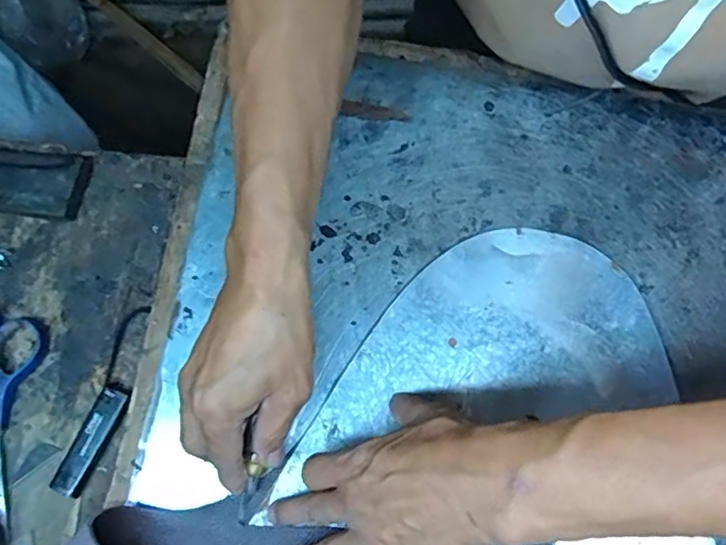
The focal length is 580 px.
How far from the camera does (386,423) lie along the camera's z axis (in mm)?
393

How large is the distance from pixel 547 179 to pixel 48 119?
0.992 metres

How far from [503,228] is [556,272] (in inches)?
2.00

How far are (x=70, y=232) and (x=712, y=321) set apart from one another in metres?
0.497

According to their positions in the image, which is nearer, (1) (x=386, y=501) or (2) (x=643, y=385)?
(1) (x=386, y=501)

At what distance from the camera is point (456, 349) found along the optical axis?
15.84 inches

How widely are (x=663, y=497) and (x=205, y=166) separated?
1.228 ft

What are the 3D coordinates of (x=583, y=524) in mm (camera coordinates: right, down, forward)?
(95, 108, 232)

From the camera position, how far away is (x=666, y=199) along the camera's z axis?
424mm

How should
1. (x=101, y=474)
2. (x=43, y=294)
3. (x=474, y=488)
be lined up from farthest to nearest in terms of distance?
(x=43, y=294)
(x=101, y=474)
(x=474, y=488)

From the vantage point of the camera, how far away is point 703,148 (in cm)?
43.1

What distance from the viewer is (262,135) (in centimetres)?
32.6

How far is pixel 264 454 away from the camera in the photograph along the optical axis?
0.353 m

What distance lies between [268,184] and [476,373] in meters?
0.191

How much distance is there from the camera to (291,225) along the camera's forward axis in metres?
0.323

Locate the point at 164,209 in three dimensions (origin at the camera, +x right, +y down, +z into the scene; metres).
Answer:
(-0.157, -0.049, 0.481)

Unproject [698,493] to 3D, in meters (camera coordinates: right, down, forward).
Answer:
(0.133, 0.087, 0.211)

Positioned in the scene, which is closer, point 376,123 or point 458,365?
point 458,365

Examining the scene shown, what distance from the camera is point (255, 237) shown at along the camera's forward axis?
32.2 centimetres

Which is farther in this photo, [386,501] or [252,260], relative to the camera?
[252,260]

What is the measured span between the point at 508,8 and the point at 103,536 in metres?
0.404

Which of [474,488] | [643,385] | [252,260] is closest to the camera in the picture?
[474,488]

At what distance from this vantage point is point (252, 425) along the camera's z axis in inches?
13.66
